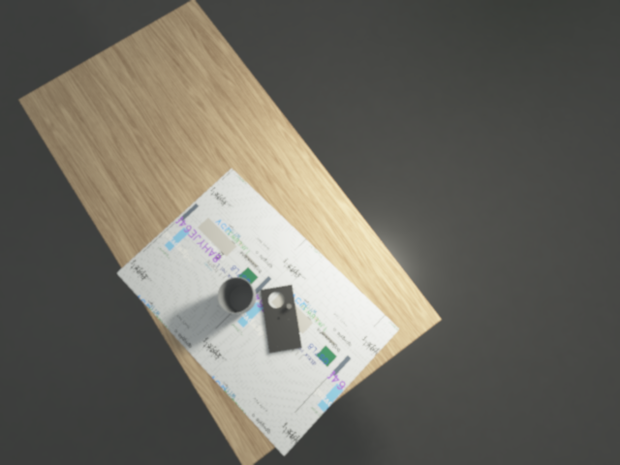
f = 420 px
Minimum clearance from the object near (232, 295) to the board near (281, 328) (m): 0.015 m
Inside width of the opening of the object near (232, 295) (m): 0.089 m
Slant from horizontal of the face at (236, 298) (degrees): 0°
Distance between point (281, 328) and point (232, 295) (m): 0.167 m
